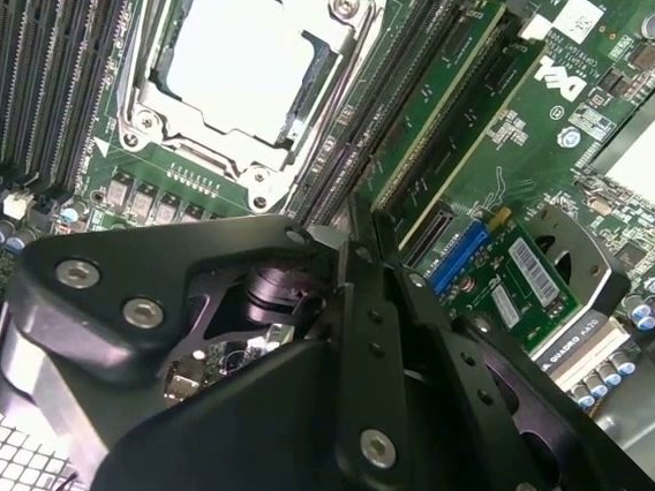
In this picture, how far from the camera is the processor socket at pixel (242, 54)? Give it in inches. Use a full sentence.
The processor socket at pixel (242, 54) sits 6.1 inches from the camera.

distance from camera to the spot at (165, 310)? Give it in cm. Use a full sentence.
In this image, the depth of the spot at (165, 310) is roughly 7.5 centimeters.

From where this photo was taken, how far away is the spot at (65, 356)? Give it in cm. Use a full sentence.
The spot at (65, 356) lies at roughly 6.9 centimeters from the camera.

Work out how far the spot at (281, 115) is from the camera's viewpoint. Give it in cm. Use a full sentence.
Relative to the camera, the spot at (281, 115) sits at a depth of 16.7 centimeters.

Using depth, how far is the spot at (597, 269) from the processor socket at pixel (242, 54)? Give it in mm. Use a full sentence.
Taking depth into account, the spot at (597, 269) and the processor socket at pixel (242, 54) are 132 millimeters apart.

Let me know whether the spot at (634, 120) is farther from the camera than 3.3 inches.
yes

